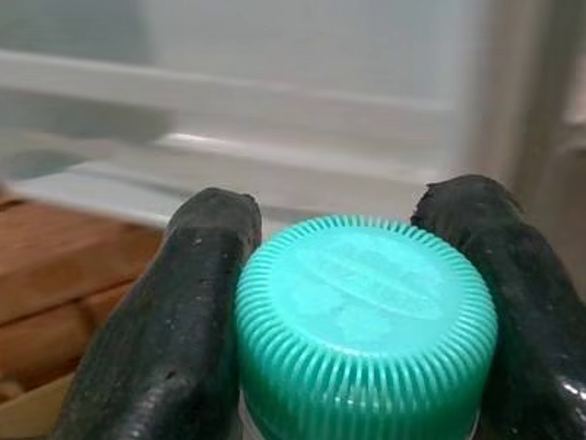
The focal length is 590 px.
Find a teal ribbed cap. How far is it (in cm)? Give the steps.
Pixel: (368, 319)
Endpoints: (240, 353), (491, 353)
Apparent size = 491 - 240 = 251 px
True size: about 2.7 cm
Distance = focal length * true size / apparent size = 590 * 2.7 / 251 = 6.3 cm
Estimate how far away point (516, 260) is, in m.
0.069
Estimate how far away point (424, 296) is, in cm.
6.6
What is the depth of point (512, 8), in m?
0.234
